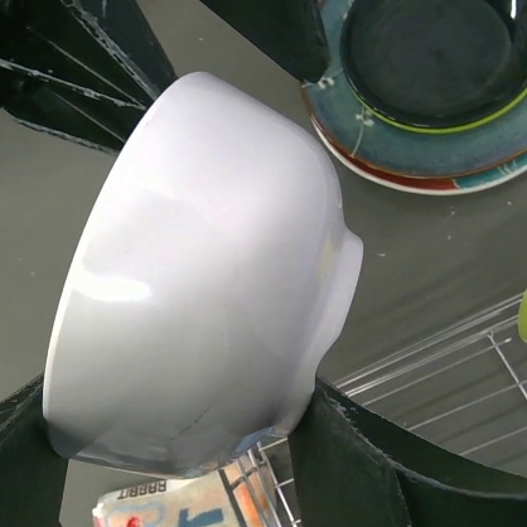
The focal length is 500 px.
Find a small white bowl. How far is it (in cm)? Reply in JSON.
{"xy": [207, 296], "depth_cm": 9.2}
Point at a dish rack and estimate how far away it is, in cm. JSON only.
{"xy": [469, 387], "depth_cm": 38.3}
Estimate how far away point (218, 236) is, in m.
0.092
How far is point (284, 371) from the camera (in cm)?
10.4
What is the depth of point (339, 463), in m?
0.097
